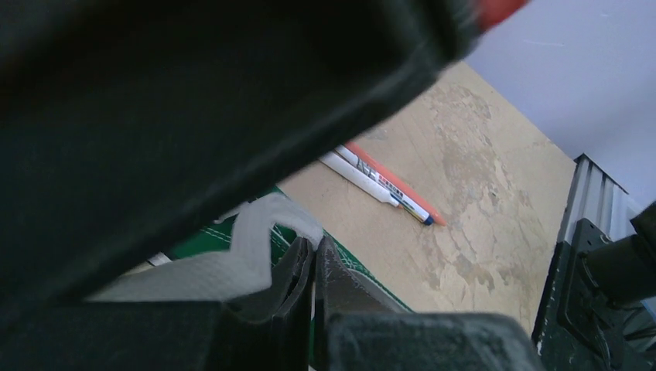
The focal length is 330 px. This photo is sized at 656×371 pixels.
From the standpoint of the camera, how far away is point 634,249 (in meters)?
0.34

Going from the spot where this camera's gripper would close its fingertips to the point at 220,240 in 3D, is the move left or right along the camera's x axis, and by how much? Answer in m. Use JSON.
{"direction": "left", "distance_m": 0.055}

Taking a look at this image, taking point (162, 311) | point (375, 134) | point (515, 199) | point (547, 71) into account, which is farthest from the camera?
point (547, 71)

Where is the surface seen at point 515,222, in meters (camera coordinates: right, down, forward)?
(0.218, 0.041, 0.395)

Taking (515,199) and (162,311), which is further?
(515,199)

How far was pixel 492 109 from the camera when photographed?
1.788ft

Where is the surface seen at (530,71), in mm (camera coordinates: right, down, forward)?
(341, -203, 570)

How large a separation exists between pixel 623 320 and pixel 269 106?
0.49 m

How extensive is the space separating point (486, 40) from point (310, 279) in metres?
0.63

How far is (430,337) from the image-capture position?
0.03 metres

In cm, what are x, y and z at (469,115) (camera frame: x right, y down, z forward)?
(20.4, -11.0, 49.6)

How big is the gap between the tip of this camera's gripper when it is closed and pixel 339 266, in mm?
45

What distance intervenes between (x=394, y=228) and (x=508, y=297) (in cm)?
13.5

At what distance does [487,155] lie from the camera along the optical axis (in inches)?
17.86

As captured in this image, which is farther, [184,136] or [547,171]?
[547,171]

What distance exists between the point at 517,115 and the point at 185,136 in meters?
0.65

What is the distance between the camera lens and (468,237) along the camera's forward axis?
1.127 ft

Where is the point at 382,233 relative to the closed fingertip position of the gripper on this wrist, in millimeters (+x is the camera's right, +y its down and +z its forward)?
(52, 15, 149)

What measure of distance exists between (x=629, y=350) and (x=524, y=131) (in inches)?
13.21

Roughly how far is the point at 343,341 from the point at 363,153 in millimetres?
306

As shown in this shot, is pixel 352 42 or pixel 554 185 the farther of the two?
pixel 554 185

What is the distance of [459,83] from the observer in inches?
21.56

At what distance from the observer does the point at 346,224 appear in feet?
0.93

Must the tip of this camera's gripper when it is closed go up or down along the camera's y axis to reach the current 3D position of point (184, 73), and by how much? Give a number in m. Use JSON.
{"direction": "up", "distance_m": 0.039}

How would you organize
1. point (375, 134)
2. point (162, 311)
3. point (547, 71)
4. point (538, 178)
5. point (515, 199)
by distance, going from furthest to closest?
point (547, 71)
point (538, 178)
point (515, 199)
point (375, 134)
point (162, 311)

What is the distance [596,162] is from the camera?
0.58 m

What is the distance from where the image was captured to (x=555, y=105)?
0.57m
